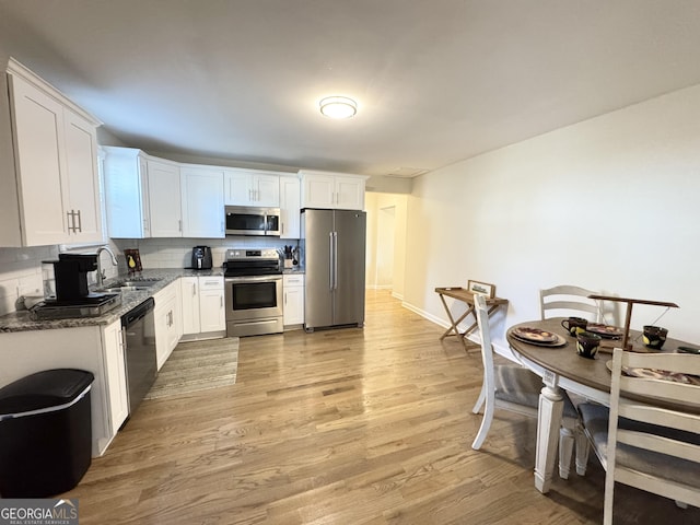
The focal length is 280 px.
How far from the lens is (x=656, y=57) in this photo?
1.67 meters

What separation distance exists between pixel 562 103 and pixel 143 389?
4184mm

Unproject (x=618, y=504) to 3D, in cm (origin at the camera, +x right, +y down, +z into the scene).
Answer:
(148, 133, 153)

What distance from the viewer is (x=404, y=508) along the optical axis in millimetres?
1511

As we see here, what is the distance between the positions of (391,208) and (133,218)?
517cm

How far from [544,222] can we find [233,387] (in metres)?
3.57

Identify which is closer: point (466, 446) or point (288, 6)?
point (288, 6)

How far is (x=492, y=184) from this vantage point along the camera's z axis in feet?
11.7

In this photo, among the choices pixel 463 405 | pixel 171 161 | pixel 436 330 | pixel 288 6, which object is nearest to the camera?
pixel 288 6

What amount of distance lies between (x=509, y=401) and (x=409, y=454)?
0.75 meters

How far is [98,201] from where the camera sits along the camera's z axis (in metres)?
2.33

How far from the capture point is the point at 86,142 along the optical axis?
2.16 metres

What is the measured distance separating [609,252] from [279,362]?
338cm

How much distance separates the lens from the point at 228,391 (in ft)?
8.45

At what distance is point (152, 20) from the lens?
144cm

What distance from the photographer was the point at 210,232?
3.95 meters

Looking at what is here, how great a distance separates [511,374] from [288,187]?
361 cm

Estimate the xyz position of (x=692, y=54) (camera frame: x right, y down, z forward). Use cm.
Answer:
(201, -122, 163)

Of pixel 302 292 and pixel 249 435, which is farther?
pixel 302 292

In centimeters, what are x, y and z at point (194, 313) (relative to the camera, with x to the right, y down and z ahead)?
(-203, 66, 362)

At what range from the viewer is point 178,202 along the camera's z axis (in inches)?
147

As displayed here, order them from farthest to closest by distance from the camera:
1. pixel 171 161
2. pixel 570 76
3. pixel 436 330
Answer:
pixel 436 330 → pixel 171 161 → pixel 570 76
